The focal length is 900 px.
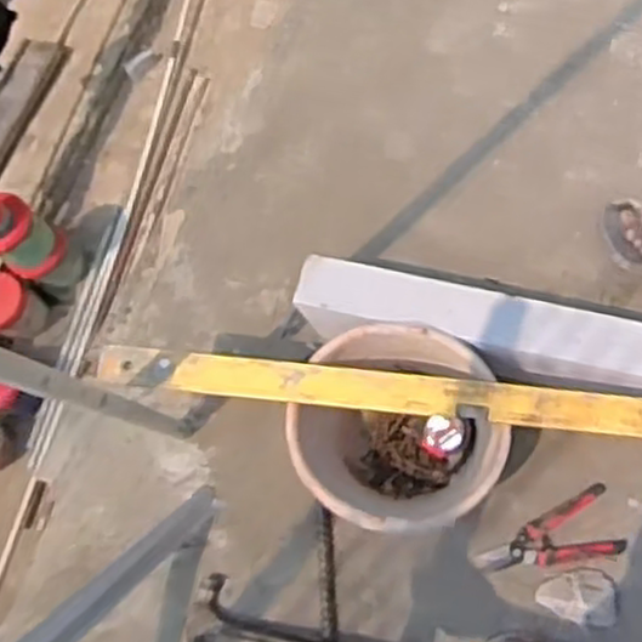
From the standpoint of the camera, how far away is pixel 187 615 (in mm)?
1385

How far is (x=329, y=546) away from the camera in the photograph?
1.362 metres

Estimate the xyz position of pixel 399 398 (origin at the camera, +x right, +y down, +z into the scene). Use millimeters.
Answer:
(107, 101, 1197)

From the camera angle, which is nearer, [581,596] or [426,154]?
[581,596]

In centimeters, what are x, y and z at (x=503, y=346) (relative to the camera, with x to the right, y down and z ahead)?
(25.3, 3.5, 123.0)

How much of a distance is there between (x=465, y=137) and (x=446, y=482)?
1.940ft

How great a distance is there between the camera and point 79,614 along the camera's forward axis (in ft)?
3.968

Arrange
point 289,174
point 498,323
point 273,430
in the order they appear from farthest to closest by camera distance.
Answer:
point 289,174 > point 273,430 > point 498,323

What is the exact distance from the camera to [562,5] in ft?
5.161

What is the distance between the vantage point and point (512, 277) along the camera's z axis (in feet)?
4.592

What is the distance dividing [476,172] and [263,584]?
2.412 feet

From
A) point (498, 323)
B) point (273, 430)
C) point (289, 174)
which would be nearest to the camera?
point (498, 323)

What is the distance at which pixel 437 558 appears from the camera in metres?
1.335

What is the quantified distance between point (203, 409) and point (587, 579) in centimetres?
65.9

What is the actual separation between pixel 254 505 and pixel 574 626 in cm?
50.2

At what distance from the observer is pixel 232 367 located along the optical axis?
1.223 m

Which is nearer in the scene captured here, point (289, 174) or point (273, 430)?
point (273, 430)

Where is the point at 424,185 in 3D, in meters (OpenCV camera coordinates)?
(0.178, -0.234, 1.521)

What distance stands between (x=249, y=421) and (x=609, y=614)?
1.981ft

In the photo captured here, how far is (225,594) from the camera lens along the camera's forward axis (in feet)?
4.535

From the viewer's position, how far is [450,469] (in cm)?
136.7

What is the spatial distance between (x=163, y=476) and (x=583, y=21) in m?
1.055

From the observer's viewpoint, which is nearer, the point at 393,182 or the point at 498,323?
the point at 498,323
